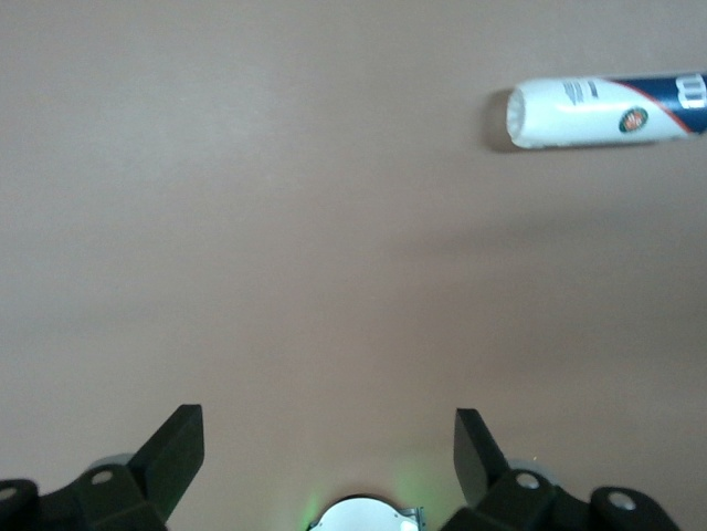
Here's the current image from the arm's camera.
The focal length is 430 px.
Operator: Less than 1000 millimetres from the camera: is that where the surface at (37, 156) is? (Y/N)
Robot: Y
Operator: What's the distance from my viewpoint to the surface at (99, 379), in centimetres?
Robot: 63.9 centimetres
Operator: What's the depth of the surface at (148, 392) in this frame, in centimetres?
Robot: 64.5 centimetres
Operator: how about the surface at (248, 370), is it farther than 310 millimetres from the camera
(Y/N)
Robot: Y
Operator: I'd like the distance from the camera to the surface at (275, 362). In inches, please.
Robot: 24.8 inches
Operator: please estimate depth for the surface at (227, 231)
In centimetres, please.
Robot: 57.4 centimetres
